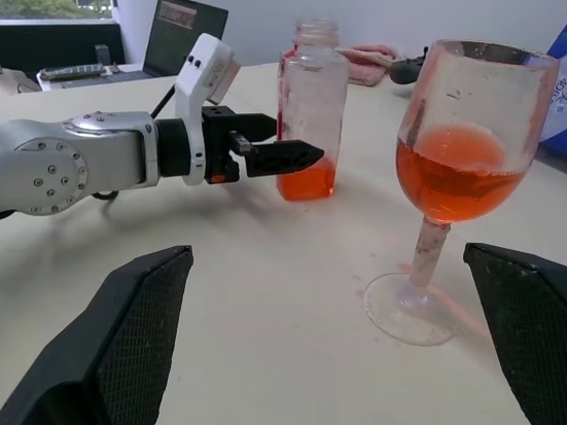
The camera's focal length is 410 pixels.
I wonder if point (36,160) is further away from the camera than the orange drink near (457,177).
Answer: Yep
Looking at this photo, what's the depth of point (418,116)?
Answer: 21.3 cm
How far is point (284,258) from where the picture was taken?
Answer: 32.0 cm
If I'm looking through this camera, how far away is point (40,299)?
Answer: 27.4 cm
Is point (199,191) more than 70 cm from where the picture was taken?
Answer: Nope
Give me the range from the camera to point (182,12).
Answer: 97.1 cm
